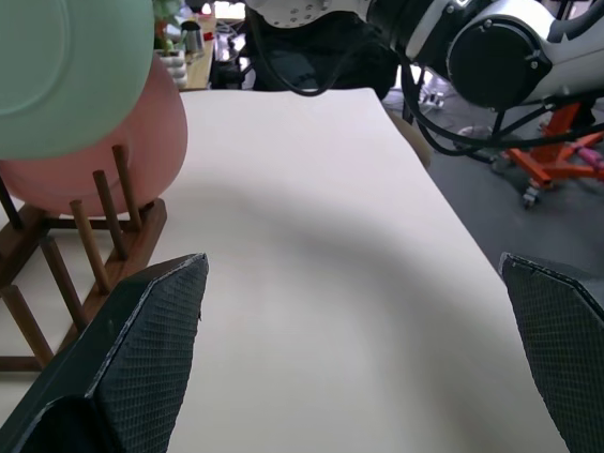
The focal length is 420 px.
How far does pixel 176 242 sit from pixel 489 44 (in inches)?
11.48

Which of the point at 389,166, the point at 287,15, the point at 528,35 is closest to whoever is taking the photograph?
the point at 528,35

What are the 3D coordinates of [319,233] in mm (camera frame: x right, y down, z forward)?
(16, 7, 396)

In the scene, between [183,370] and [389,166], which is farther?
[389,166]

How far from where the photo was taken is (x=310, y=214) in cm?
42.1

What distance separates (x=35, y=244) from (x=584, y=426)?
0.414m

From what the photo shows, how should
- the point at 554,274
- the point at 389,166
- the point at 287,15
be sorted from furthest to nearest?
the point at 389,166 → the point at 287,15 → the point at 554,274

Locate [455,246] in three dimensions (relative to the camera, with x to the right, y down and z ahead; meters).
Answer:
(0.140, 0.019, 0.382)

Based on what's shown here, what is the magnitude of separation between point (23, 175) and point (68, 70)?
18.1cm

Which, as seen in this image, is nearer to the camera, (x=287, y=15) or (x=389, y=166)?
(x=287, y=15)

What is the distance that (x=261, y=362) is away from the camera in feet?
0.915

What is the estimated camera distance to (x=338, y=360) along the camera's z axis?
280mm

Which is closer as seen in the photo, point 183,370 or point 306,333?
point 183,370

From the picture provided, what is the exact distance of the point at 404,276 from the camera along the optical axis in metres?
0.348

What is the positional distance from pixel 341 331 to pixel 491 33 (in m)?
0.223

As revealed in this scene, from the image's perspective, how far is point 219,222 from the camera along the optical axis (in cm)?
40.7

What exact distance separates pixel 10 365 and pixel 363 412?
8.66 inches

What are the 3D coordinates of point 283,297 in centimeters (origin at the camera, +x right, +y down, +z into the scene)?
(-1.5, 5.5, 32.8)

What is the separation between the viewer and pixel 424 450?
229 millimetres

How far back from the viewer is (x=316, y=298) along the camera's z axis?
32.8 cm

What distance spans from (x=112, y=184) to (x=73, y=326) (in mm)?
120

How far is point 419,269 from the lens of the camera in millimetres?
356

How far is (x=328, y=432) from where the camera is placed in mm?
239
